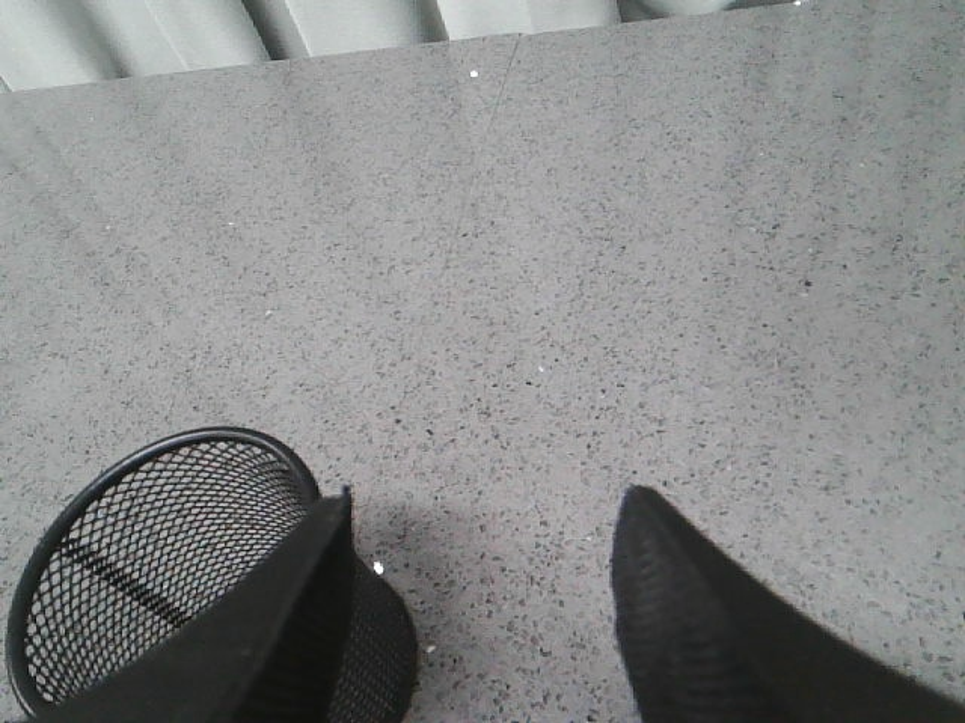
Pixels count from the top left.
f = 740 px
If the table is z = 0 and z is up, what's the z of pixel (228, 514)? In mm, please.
55 millimetres
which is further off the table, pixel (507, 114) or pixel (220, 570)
pixel (220, 570)
